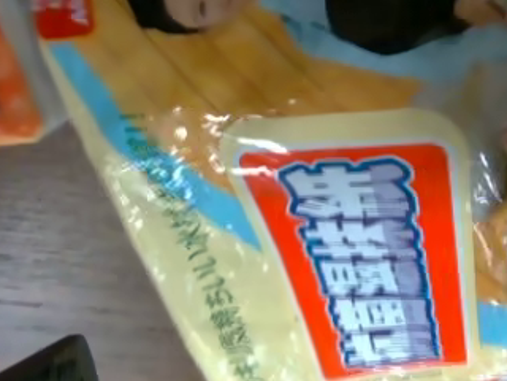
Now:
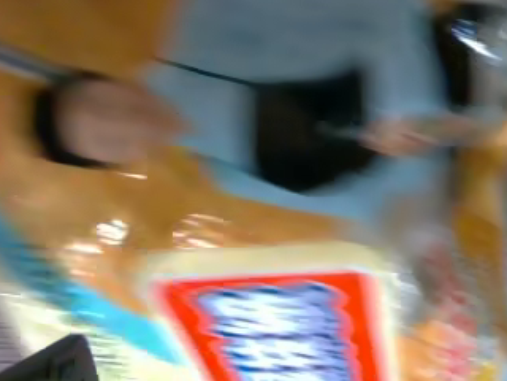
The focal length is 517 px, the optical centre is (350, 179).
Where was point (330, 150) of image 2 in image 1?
[412, 10]
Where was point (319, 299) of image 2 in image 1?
[394, 175]
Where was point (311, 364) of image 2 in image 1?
[382, 253]
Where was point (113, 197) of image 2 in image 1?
[205, 66]
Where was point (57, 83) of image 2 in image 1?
out of view
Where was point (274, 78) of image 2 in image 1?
out of view
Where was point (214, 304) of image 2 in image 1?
[293, 178]
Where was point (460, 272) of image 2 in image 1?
out of view
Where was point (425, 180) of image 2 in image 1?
out of view
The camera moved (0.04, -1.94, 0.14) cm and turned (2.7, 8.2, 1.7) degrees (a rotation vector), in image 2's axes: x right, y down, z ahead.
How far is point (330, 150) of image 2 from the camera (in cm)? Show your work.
In image 1: (412, 10)
Lens distortion: small
Without the rotation = (412, 10) rotated by (-2.7, -8.2, -1.7) degrees = (333, 37)
Parallax in y = 37 - 150 = -113 px
Pixels from centre = 37 - 179 = -142 px
Depth = (focal length * move down - pixels from centre * move ahead) / parallax = (517 * (-1.94) - (-142) * 0.14) / (-113) = (-1002.98 - (-19.88)) / (-113) = -983.1 / (-113) = 8.7 cm
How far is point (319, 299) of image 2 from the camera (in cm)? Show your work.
In image 1: (394, 175)
Lens distortion: small
Without the rotation = (394, 175) rotated by (-2.7, -8.2, -1.7) degrees = (320, 199)
Parallax in y = 199 - 299 = -100 px
Pixels from centre = 199 - 179 = 20 px
Depth = (focal length * move down - pixels from centre * move ahead) / parallax = (517 * (-1.94) - 20 * 0.14) / (-100) = (-1002.98 - 2.8) / (-100) = -1005.78 / (-100) = 10.1 cm
